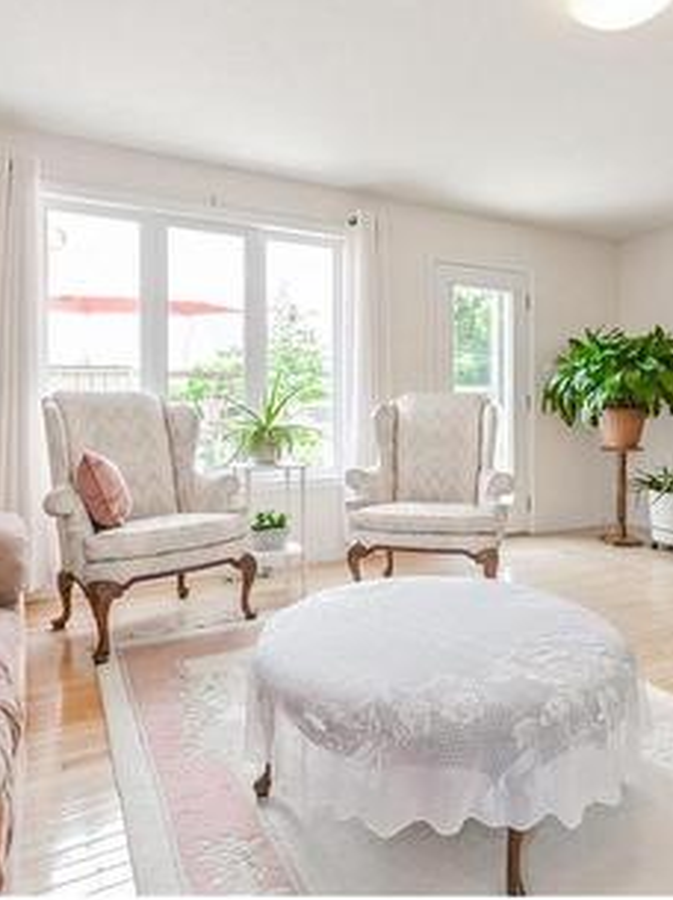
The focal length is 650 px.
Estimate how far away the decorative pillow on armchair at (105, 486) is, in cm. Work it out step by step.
Opposite edges: (84, 452), (119, 527)
Real size ≈ 32.7 cm
Apparent size = √((119 - 84)² + (527 - 452)²) = 83 px
Distance from the camera = focal length × real size / apparent size = 650 × 32.7 / 83 = 256.1 cm
